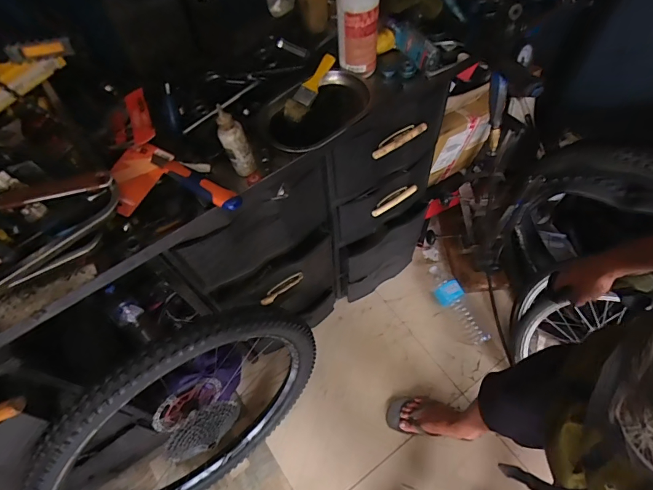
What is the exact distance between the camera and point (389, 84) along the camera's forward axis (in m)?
0.776

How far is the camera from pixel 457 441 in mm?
1189

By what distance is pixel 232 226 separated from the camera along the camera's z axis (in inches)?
28.07

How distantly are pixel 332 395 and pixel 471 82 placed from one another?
0.992 m

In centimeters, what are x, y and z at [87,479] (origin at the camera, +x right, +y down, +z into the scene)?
(-68.4, 67.1, 113.1)

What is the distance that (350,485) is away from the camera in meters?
1.188

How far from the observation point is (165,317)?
1.302 m

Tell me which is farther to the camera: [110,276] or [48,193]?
[110,276]

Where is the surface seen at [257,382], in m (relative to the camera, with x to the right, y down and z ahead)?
(-0.223, 0.444, 1.276)

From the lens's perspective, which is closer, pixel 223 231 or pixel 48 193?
pixel 48 193

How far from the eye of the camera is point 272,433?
4.087 feet

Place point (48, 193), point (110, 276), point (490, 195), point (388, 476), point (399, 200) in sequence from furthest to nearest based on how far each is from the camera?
point (490, 195) > point (388, 476) > point (399, 200) > point (110, 276) > point (48, 193)

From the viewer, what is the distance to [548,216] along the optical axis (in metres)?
1.539

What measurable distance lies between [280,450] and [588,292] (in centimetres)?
100.0

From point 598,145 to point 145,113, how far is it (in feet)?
3.708

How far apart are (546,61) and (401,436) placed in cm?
119.1

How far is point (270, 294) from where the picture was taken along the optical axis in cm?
91.7

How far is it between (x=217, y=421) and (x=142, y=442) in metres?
0.516

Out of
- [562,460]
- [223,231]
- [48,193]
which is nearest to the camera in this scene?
[562,460]

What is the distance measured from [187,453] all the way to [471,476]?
2.628 ft

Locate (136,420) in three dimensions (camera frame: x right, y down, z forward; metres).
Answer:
(-0.502, 0.463, 1.046)

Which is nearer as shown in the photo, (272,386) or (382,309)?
(272,386)

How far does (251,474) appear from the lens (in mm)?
1218
